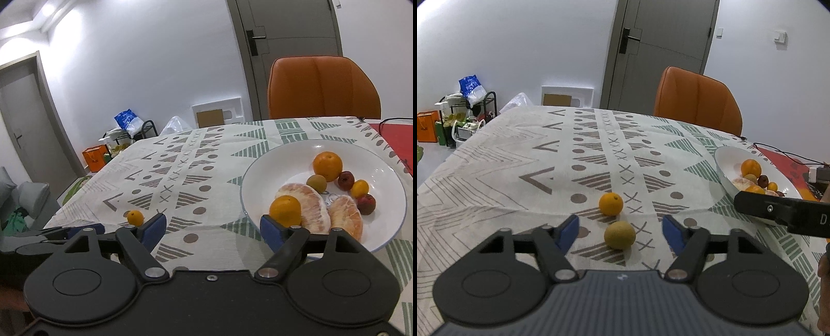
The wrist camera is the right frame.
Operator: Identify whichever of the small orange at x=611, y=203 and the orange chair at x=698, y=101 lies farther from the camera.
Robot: My answer is the orange chair.
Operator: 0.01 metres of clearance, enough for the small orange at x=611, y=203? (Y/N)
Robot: N
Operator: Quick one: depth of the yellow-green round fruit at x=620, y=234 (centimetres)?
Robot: I'd estimate 16.0 centimetres.
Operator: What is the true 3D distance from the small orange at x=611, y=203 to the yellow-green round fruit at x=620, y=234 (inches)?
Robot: It's about 1.6 inches.
